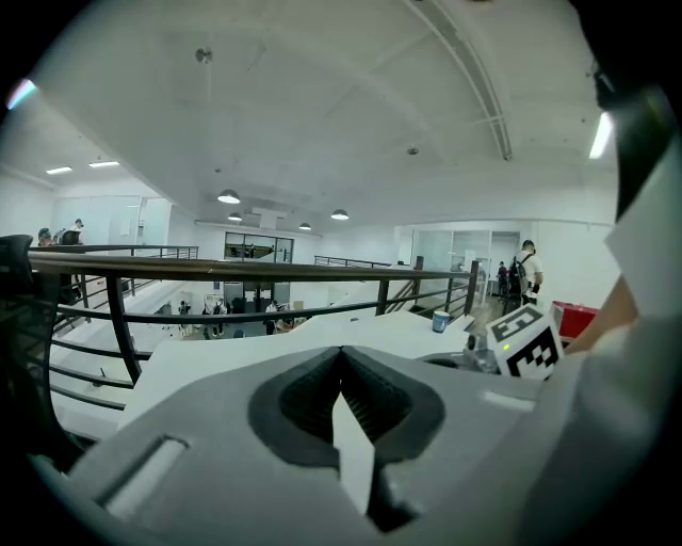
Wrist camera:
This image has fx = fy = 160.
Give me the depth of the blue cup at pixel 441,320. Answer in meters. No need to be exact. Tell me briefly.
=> Roughly 0.7 meters.
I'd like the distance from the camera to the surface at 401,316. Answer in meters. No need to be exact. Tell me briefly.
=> I'd estimate 0.9 meters.
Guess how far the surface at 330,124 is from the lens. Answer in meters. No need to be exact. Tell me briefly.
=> Maybe 2.5 meters.
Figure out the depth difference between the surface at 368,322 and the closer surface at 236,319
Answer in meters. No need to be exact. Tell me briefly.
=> It's 0.2 meters deeper.
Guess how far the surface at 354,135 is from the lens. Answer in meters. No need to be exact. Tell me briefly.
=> 2.8 meters, roughly.
